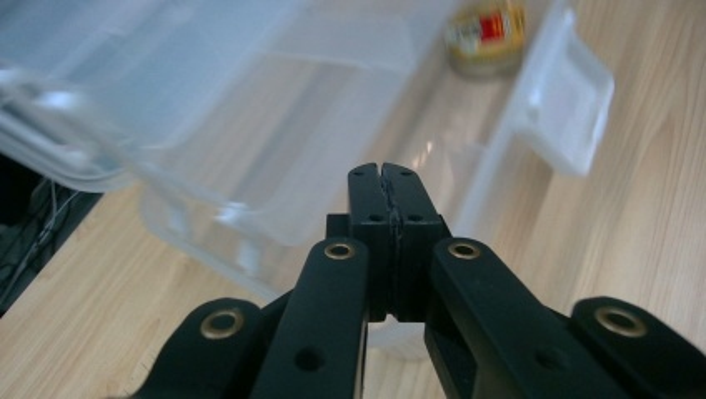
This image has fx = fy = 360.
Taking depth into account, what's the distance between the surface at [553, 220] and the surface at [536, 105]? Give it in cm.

Roughly 9.6 cm.

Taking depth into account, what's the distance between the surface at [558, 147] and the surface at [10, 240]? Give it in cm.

Roughly 208.3 cm.

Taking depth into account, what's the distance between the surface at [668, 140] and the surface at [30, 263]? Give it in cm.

Roughly 191.9 cm.

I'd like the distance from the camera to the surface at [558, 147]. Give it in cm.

Roughly 18.6 cm.

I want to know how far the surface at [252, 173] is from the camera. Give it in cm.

It's roughly 34.2 cm from the lens.

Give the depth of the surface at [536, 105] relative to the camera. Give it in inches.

Somewhere near 6.6 in.

